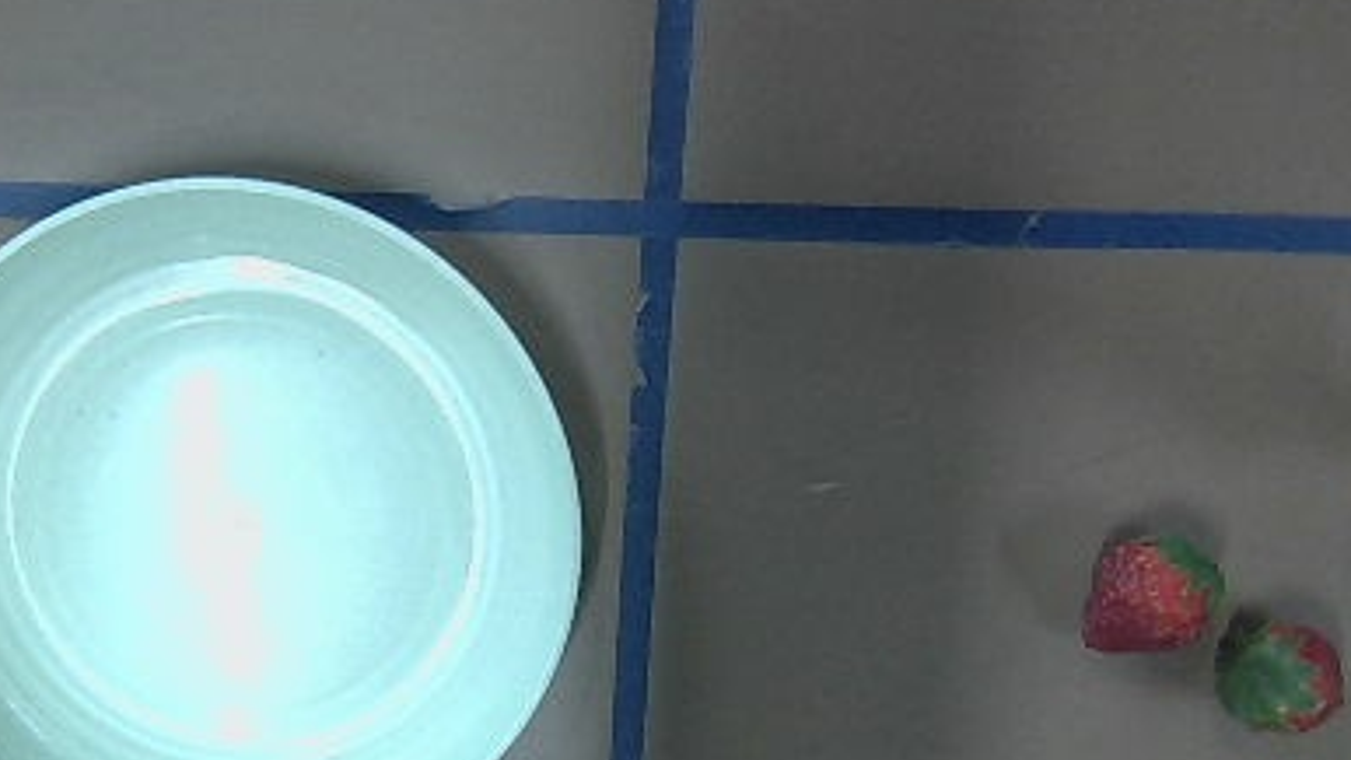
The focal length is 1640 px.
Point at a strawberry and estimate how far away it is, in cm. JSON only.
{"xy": [1156, 590], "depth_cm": 44.1}
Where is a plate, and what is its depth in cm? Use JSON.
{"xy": [232, 488], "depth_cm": 46.8}
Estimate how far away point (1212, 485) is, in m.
0.459
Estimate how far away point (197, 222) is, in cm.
43.6
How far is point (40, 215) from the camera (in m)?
0.455
